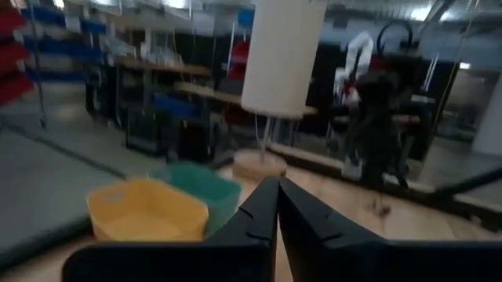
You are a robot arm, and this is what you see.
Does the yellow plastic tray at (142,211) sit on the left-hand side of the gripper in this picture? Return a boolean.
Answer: True
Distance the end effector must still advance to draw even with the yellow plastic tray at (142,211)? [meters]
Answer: About 0.255 meters, forward only.
